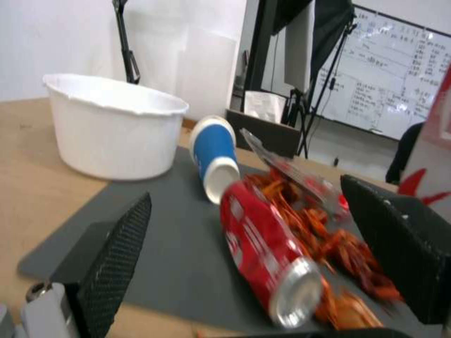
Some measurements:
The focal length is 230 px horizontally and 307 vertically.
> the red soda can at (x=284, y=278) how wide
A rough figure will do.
About 0.06 m across.
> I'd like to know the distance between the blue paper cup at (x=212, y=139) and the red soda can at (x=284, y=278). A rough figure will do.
That's roughly 0.24 m.
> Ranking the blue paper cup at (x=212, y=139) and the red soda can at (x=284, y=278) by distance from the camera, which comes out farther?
The blue paper cup is more distant.
